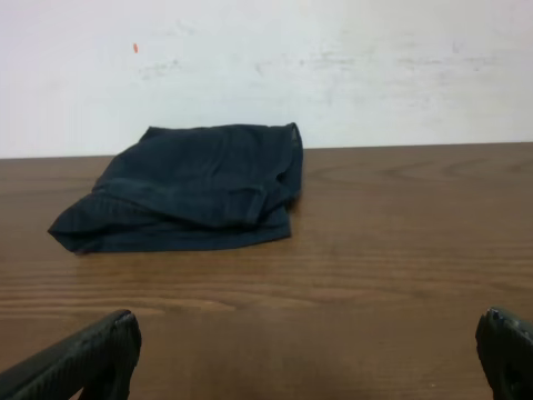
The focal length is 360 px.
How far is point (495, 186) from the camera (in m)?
0.51
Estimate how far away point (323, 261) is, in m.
0.37
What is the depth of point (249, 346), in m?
0.28
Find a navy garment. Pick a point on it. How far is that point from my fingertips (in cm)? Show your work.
Where the fingertips would meet: at (306, 328), depth ≈ 9.5 cm
Navy garment: at (194, 192), depth ≈ 38.2 cm
Ahead = object depth − fingertip depth = 38.2 − 9.5 = 28.7 cm
Right of the fingertips ≈ -12.1 cm
Down from the fingertips ≈ -4.2 cm
Distance = √(ahead² + right² + down²) = √(28.7² + (-12.1)² + (-4.2)²) = 31.4 cm
